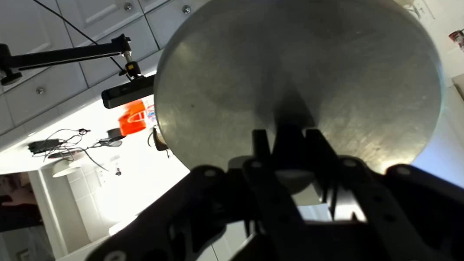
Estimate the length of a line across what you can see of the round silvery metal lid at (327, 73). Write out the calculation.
Real size ≈ 13.2 cm
Edge pixels: (157, 70), (441, 76)
Size in the image = √((441 - 157)² + (76 - 70)²) = 284 px
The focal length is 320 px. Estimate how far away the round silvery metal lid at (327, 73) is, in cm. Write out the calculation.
Depth = focal length × real size / size in the image = 320 × 13.2 / 284 = 14.9 cm
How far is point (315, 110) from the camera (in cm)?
16.2
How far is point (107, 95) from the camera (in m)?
0.647
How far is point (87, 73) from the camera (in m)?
1.157
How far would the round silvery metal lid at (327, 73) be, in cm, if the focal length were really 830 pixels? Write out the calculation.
Depth = focal length × real size / size in the image = 830 × 13.2 / 284 = 38.6 cm
